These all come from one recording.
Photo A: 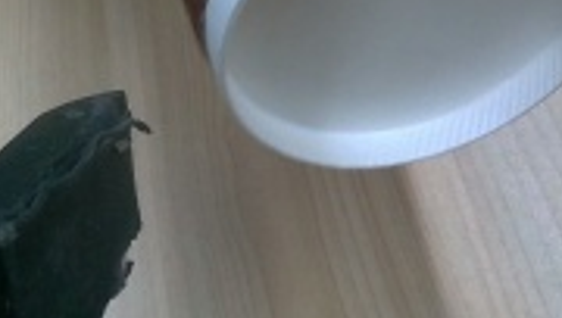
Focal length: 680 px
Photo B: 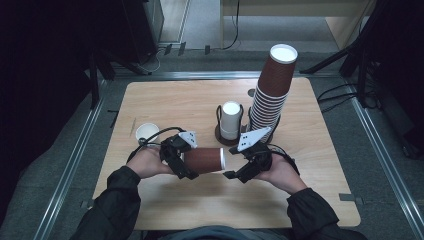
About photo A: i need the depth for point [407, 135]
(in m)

0.118

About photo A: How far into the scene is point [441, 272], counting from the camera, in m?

0.190

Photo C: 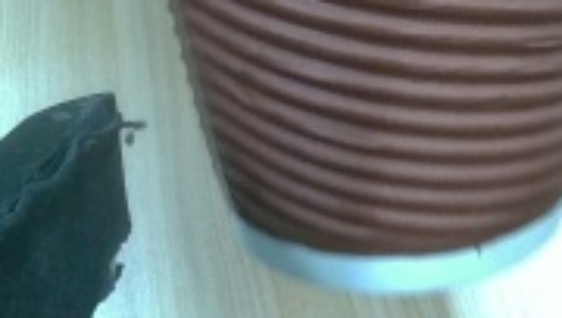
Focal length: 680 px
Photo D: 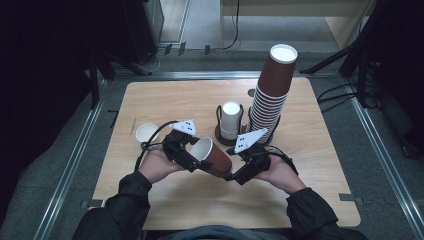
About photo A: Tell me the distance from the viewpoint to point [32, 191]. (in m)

0.072

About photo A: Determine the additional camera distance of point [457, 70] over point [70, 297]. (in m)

0.032

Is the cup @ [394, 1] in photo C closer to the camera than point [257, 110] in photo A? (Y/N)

Y.

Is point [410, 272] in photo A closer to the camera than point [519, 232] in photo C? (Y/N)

N.

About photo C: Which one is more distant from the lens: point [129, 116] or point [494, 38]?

point [129, 116]

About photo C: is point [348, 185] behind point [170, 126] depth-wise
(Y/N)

N.

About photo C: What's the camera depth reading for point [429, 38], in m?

0.079

